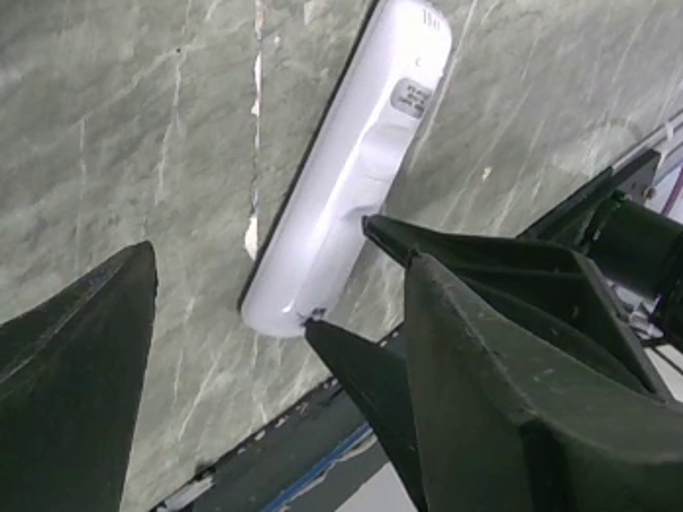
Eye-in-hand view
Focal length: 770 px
**What's the camera depth reading for the surface at (656, 132)?**
About 645 mm

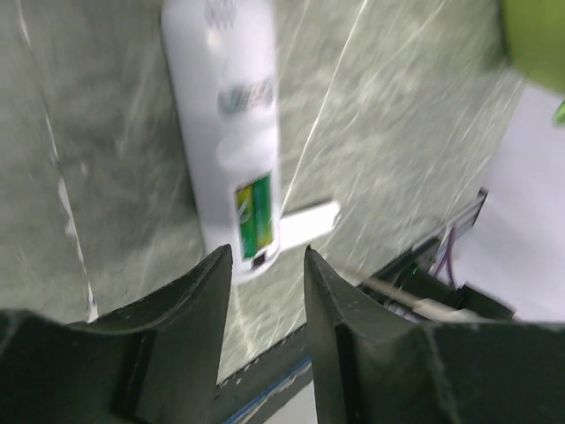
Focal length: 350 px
**What's the camera depth reading for the surface at (536, 124)?**
About 523 mm

